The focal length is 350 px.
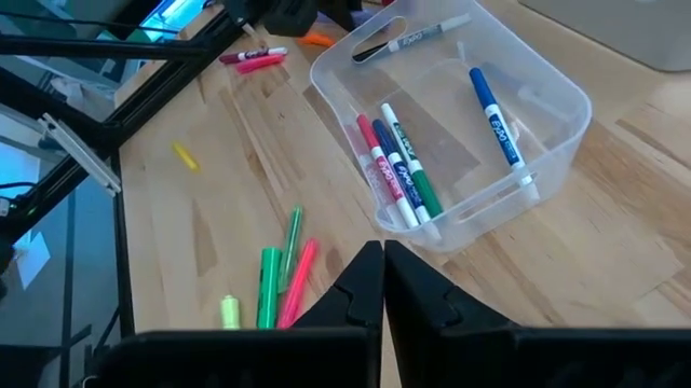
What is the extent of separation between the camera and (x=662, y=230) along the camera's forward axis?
0.218 m

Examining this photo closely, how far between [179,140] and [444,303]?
1.779 ft

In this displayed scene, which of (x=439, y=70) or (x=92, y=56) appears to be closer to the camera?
(x=439, y=70)

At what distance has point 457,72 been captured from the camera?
1.113 ft

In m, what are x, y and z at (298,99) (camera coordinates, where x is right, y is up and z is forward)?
(-0.067, 0.118, 0.434)

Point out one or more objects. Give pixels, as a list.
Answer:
- clear bin (561, 97)

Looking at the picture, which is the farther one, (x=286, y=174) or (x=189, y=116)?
(x=189, y=116)

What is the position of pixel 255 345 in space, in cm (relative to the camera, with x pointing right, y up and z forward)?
(-1.0, -1.5, 3.5)

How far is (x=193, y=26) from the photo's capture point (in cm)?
65.3

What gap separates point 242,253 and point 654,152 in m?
0.361

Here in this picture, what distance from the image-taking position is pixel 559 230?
0.800 feet

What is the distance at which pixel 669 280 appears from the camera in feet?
0.676

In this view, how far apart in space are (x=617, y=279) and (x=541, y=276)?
0.042 metres

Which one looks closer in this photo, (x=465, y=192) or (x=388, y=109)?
(x=465, y=192)

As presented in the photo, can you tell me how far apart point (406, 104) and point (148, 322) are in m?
0.372

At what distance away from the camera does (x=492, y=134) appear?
296mm

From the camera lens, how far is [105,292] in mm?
449

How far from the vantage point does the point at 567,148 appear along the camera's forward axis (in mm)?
193
